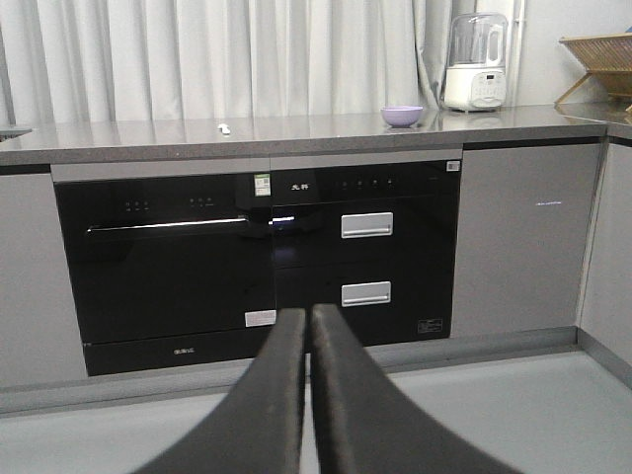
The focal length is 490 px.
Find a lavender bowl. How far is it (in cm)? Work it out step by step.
Pixel: (403, 117)
Edges: (383, 117), (420, 117)
Size in pixels = 420 - 383 = 37 px
Actual size: about 11.0 cm
Depth = focal length * actual size / size in pixels = 490 * 11.0 / 37 = 145.7 cm
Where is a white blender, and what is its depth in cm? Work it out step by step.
Pixel: (475, 60)
Edges: (447, 61), (505, 63)
Size in pixels = sqrt((505 - 447)^2 + (63 - 61)^2) = 58 px
Actual size: about 22.7 cm
Depth = focal length * actual size / size in pixels = 490 * 22.7 / 58 = 191.8 cm
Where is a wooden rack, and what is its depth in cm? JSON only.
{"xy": [597, 65], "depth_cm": 195.9}
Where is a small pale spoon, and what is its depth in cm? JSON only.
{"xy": [224, 126], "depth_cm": 158.5}
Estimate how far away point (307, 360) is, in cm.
11.6
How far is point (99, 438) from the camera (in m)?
1.464
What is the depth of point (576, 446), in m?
1.322
